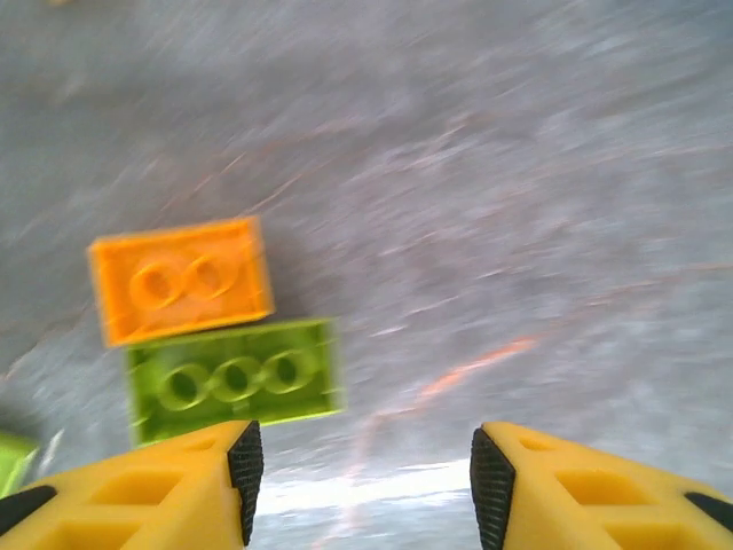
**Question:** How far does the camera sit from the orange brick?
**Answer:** It's 14.1 cm away.

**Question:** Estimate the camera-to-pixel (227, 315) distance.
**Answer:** Roughly 14.4 cm from the viewpoint.

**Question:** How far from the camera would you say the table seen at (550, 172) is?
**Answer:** 19.3 cm, roughly.

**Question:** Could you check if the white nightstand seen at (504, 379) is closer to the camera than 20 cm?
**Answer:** This photo doesn't show any white nightstand.

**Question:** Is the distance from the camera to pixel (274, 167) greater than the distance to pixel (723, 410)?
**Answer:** nope

